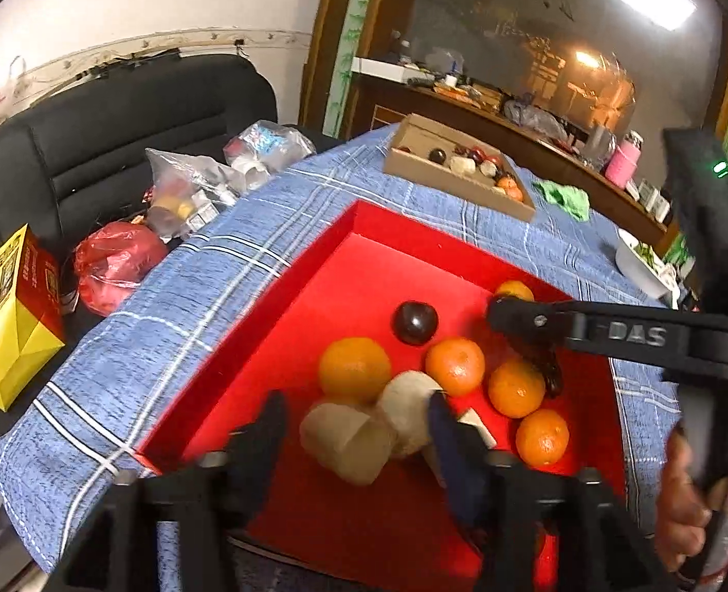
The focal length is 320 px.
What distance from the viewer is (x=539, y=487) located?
6.1 cm

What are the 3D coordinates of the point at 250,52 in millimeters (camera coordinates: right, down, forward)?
(-481, -1066, 1004)

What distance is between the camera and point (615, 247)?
49.1cm

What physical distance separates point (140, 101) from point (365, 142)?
761mm

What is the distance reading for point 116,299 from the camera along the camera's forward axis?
450 millimetres

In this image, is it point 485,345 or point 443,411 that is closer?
point 443,411

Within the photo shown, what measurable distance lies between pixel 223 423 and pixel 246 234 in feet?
0.459

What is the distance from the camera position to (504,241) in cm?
33.9

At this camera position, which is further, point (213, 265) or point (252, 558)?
point (213, 265)

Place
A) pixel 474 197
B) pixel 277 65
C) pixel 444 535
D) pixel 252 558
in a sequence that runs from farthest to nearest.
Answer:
pixel 277 65 → pixel 474 197 → pixel 444 535 → pixel 252 558

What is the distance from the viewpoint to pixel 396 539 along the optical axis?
4.32 inches

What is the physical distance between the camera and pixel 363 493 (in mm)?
124

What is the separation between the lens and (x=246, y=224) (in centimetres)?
23.1

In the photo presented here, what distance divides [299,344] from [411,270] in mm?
116

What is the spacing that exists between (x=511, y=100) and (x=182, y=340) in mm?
1213

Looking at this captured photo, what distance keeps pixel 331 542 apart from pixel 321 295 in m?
0.148

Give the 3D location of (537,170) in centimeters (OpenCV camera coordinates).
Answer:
(51.5, -37.9, 78.8)

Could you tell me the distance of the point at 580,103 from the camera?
29.32 inches

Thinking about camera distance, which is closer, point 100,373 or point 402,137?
point 100,373

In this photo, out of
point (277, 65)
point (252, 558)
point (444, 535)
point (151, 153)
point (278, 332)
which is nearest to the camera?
point (252, 558)

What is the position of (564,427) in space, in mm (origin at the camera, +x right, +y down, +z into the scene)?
(115, 73, 142)

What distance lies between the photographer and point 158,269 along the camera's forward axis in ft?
0.622

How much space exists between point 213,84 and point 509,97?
1027mm
